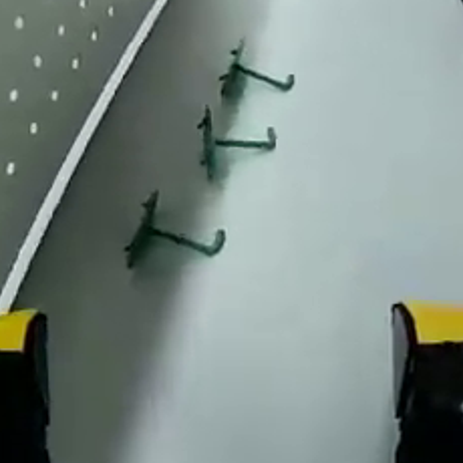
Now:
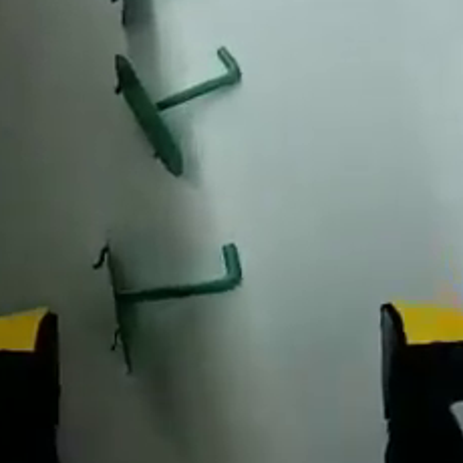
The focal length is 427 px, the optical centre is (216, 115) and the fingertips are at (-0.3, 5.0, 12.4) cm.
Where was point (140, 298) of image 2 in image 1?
[156, 233]
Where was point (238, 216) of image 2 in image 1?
[235, 217]
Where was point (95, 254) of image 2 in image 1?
[146, 196]
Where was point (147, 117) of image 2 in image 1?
[208, 145]
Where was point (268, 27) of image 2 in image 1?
[310, 127]
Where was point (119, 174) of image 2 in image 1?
[180, 165]
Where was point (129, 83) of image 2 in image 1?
[206, 124]
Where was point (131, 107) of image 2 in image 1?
[203, 138]
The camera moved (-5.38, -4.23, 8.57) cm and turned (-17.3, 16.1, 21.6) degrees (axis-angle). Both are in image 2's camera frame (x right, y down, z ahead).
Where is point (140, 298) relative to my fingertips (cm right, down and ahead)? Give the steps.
Same point in image 1: (156, 233)
Lens distortion: large, but it has little effect on this depth
With the camera's turn undone = (156, 233) rotated by (17.3, -16.1, -21.6) degrees = (59, 144)
Disparity in y = 144 − 298 = -154 px
Pixels from centre = 144 − 115 = 29 px
Depth = (focal length × move down − pixels from centre × move ahead) / disparity = (427 × (-4.23) − 29 × 8.57) / (-154) = (-1806.21 − 248.53) / (-154) = -2054.74 / (-154) = 13.3 cm
Right of the camera ≈ -2.6 cm
Down from the camera ≈ 6.2 cm
From the fingertips = (right, down, depth) − fingertips = (-2.6, 6.2, 13.3) − (-0.3, 5.0, 12.4) = (-2.3, 1.2, 0.9) cm
Between the fingers? maybe
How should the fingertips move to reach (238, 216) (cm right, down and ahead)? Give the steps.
Same point in image 1: (235, 217)
Lens distortion: small
With the camera's turn undone = (235, 217) rotated by (17.3, -16.1, -21.6) degrees = (128, 98)
Disparity in y = 98 − 216 = -118 px
Pixels from centre = 98 − 115 = -17 px
Depth = (focal length × move down − pixels from centre × move ahead) / disparity = (427 × (-4.23) − (-17) × 8.57) / (-118) = (-1806.21 − (-145.69)) / (-118) = -1660.52 / (-118) = 14.1 cm
Right of the camera = (x − centre x) × depth / focal length = (238 − 216) × 14.1 / 427 = 0.7 cm
Down from the camera = (y − centre y) × depth / focal length = (216 − 115) × 14.1 / 427 = 3.3 cm
From the fingertips = (right, down, depth) − fingertips = (0.7, 3.3, 14.1) − (-0.3, 5.0, 12.4) = (1.0, -1.7, 1.7) cm
Between the fingers? no
